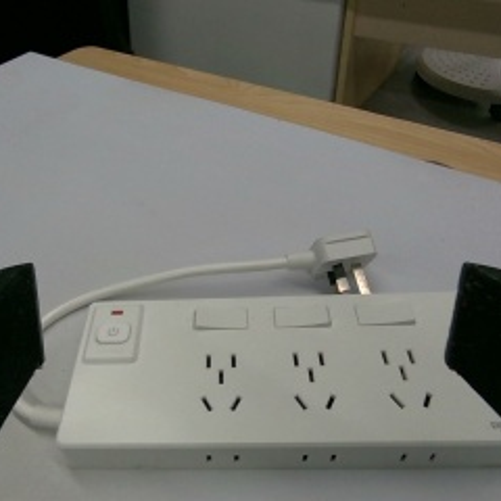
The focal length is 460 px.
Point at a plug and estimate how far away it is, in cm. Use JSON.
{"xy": [345, 253], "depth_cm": 26.9}
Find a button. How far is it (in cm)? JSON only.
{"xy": [293, 316], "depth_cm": 24.6}
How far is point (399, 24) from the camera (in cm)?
131.7
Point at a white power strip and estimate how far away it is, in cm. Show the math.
Location: (259, 380)
Edges: (292, 297), (292, 466)
Size in the image = 466 - 297 = 169 px
Actual size ≈ 8.6 cm
Distance = focal length * actual size / size in the image = 460 * 8.6 / 169 = 23.4 cm
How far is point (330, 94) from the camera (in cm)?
150.2
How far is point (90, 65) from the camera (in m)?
0.640
